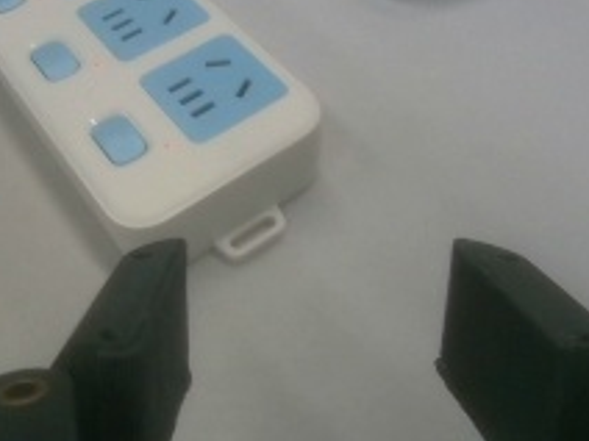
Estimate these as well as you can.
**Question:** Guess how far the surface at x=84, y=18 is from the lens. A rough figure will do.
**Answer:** 0.20m.

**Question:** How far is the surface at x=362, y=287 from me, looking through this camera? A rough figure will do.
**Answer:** 0.18m.

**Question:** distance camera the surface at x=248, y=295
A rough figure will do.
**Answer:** 0.18m.

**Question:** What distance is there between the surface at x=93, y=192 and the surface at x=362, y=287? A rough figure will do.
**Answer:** 0.08m.

